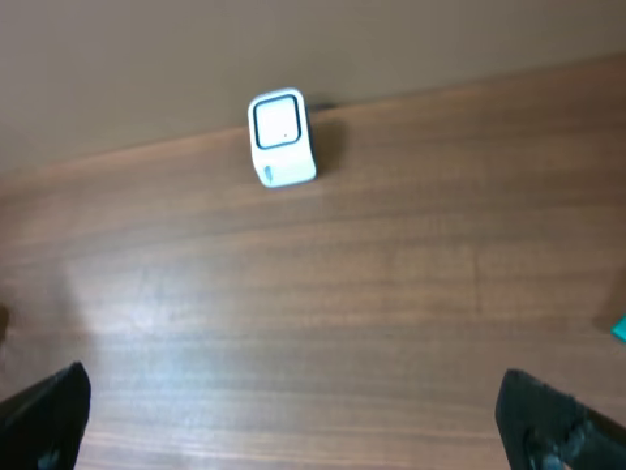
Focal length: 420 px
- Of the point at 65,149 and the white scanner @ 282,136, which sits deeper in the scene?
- The point at 65,149
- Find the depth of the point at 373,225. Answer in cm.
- 59.3 centimetres
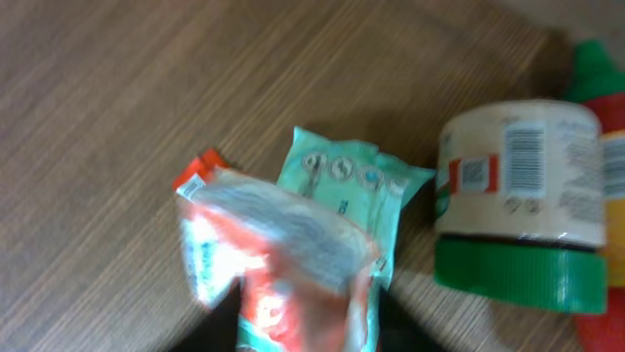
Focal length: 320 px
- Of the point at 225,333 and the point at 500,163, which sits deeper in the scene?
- The point at 500,163
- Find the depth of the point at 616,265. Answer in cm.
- 13.7 centimetres
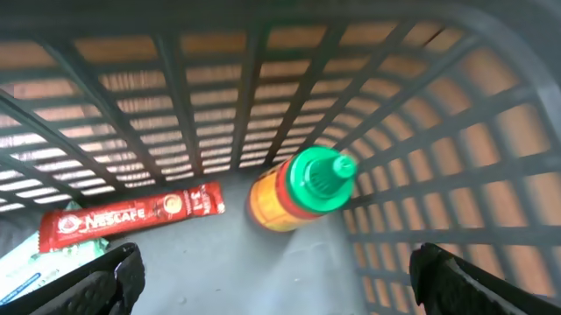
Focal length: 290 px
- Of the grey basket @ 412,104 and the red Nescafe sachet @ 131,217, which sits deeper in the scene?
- The red Nescafe sachet
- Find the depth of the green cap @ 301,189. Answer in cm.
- 16.2 centimetres
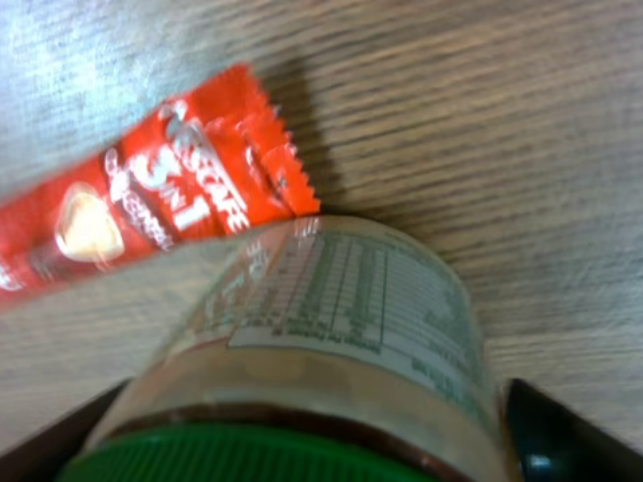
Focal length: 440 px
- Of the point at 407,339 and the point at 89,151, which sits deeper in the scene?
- The point at 89,151
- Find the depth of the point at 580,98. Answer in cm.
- 8.6 centimetres
